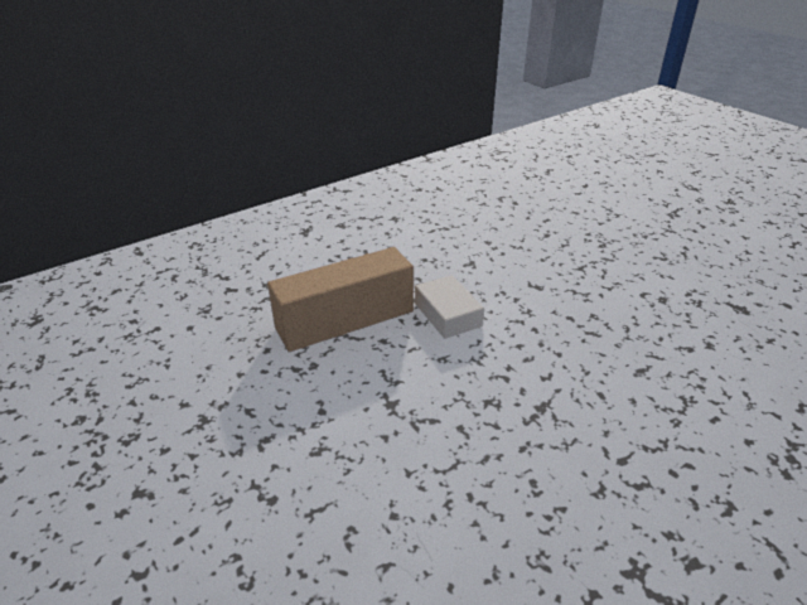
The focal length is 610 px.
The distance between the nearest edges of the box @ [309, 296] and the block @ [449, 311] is 0.2 inches.
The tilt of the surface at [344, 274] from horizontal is 0°.
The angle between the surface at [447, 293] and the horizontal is 0°.
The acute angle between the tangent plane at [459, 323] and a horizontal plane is 89°.
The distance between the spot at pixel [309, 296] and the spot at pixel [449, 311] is 3.3 inches.
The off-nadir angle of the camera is 53°.
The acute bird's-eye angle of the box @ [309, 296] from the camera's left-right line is 28°.
